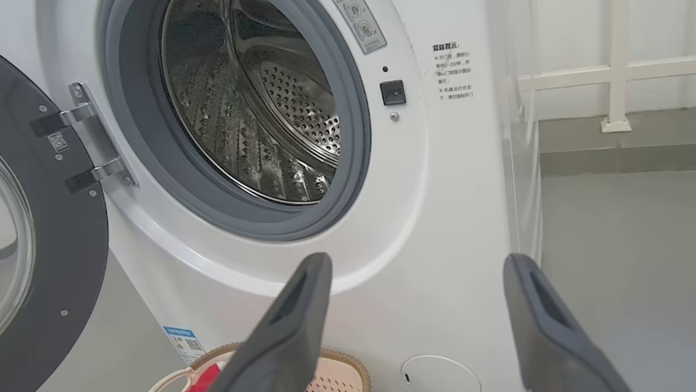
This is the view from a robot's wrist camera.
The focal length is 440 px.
Q: Estimate depth: the spot at (95,254). Use centimetres. No need to be exact. Digits only.
A: 56
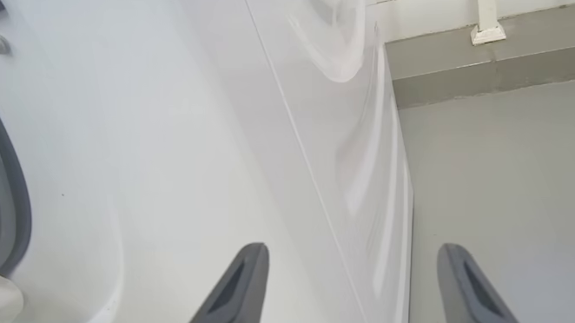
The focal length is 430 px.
Q: Estimate depth: the spot at (365,11). Use centimetres. No need to be exact. Digits only.
A: 43
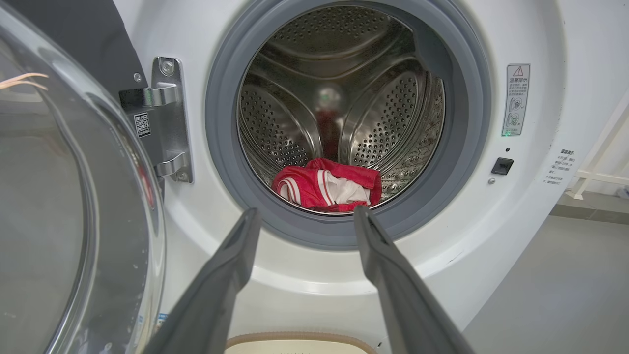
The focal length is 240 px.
Q: Estimate depth: the spot at (132,51). Use centimetres. No need to be exact. Digits only.
A: 19
